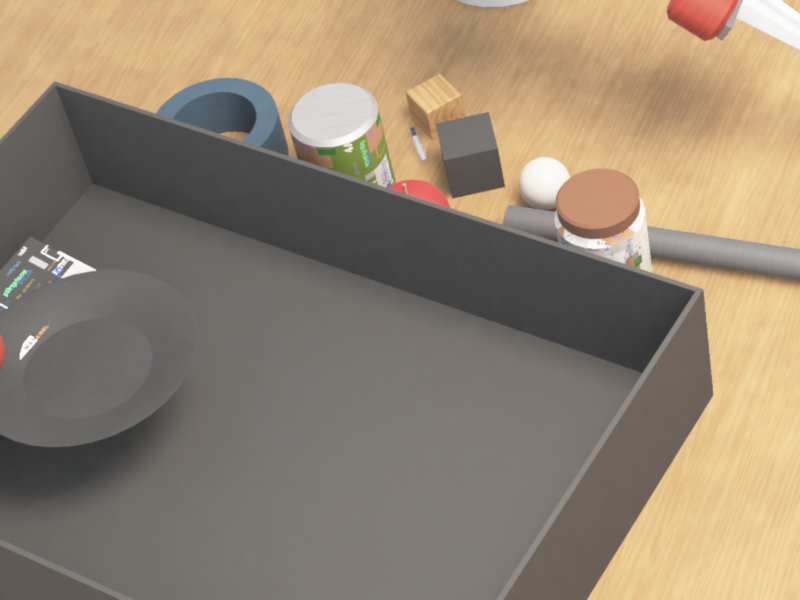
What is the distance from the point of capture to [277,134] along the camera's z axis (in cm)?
186.7

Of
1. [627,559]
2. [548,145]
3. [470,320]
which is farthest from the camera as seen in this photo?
[548,145]

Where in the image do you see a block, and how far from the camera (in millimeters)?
(470, 155), 1800 millimeters

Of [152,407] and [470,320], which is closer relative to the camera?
[152,407]

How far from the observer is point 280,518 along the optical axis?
1635mm

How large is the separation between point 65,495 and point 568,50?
1.975 ft

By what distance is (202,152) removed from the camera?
1.781 m

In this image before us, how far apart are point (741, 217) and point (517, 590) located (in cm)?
46.6

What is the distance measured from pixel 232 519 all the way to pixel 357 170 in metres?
0.311

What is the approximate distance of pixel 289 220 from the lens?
178.5 centimetres

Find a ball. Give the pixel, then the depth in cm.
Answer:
(542, 182), 177.6 cm

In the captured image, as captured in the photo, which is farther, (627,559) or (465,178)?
(465,178)

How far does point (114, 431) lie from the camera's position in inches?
63.60

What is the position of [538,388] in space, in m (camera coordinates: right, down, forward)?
(0.106, 0.068, 1.678)

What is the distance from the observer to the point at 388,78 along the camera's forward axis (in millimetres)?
1947

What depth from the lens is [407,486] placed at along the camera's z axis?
1.636 meters

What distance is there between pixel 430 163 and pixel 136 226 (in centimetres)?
25.6

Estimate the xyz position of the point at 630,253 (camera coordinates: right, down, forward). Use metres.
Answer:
(0.170, -0.034, 1.621)

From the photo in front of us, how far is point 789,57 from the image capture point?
187.9 cm
